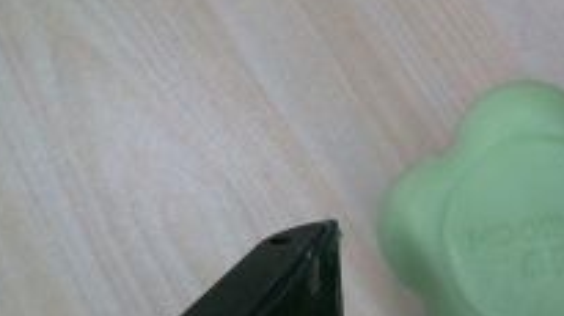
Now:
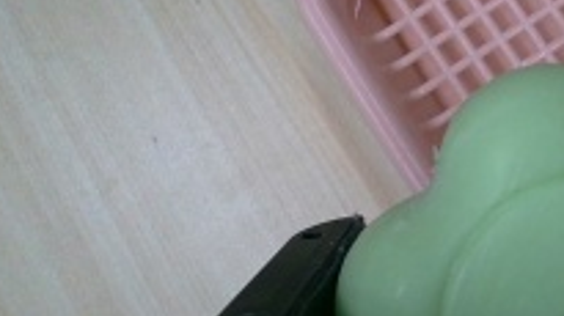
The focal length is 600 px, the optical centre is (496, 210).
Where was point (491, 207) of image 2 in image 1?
moved
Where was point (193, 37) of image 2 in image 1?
out of view
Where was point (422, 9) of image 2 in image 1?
out of view
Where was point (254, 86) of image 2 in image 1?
out of view
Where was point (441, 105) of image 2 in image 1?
out of view
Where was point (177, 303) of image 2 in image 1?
out of view
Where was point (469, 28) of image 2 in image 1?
out of view
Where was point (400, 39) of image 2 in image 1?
out of view
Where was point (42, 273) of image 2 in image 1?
out of view
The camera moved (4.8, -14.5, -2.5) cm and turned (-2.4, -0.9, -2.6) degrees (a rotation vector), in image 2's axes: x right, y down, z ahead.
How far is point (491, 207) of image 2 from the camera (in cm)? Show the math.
In image 1: it moved, so can't triangulate
Estimated depth ≈ 6.9 cm
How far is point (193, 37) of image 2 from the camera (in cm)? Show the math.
In image 1: out of view, so can't triangulate
Estimated depth ≈ 18.6 cm
